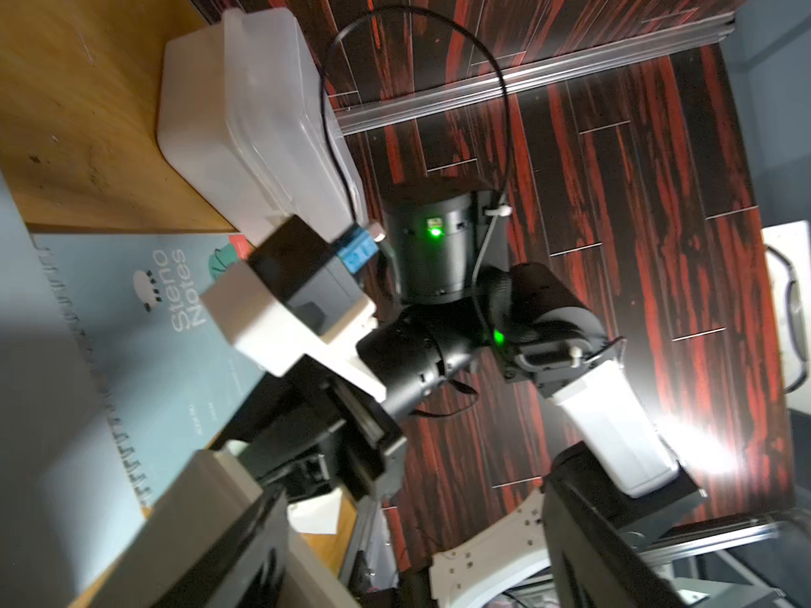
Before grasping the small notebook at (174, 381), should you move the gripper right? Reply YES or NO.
NO.
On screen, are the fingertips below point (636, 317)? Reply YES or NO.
YES.
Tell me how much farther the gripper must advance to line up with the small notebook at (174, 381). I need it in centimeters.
13.6 cm.
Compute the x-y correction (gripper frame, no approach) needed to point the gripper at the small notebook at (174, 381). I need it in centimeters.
Left: 17.1 cm, down: 7.0 cm.
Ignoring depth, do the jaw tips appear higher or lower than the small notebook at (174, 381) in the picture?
Lower.
